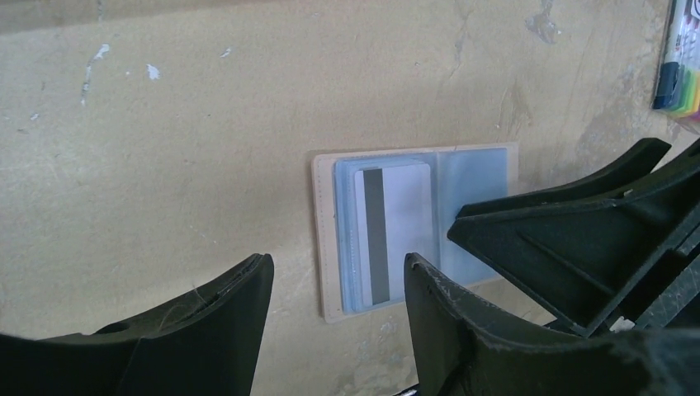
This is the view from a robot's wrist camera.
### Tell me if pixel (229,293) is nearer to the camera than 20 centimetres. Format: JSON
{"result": true}

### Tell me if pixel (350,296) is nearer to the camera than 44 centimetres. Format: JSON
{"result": true}

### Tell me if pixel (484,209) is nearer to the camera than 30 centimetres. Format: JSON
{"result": true}

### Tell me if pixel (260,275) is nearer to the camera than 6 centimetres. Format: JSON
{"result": false}

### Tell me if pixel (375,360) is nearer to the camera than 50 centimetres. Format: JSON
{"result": true}

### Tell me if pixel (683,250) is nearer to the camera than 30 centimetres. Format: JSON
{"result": true}

